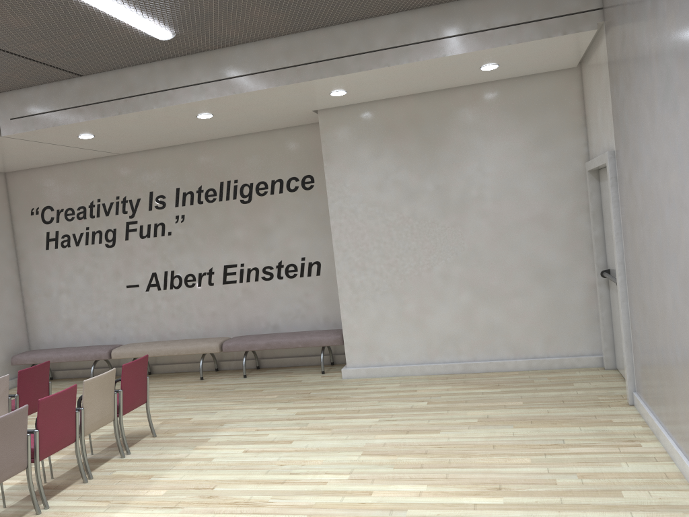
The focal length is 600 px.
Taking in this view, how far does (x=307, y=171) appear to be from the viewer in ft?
28.4

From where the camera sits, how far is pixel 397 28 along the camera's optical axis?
19.2 ft

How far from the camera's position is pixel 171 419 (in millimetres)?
6876

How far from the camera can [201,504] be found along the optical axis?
15.0 ft

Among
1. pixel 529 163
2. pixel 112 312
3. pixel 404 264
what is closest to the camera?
pixel 529 163

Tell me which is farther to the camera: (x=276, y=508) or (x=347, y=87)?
(x=347, y=87)

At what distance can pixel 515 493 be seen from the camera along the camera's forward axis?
4.18 meters

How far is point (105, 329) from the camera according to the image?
9.71 m

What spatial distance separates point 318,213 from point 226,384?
274cm

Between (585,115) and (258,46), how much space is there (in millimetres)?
3793

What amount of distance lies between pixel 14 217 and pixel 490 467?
884cm

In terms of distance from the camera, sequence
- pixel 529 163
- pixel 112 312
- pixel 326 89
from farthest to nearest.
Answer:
pixel 112 312 → pixel 529 163 → pixel 326 89

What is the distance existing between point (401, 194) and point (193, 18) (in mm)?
3268

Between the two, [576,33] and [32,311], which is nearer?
[576,33]

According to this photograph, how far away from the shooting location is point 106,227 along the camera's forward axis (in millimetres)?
9561

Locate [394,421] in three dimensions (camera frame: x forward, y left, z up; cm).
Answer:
(596, -50, -162)

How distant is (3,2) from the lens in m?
4.62

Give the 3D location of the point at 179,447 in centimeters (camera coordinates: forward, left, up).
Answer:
(588, 163, -186)

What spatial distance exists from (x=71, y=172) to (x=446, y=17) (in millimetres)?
6718

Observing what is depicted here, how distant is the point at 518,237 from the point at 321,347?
333cm

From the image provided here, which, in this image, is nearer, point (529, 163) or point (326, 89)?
point (326, 89)

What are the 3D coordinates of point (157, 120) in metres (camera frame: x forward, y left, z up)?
(7.19, 2.25, 1.67)

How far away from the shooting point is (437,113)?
24.0 feet
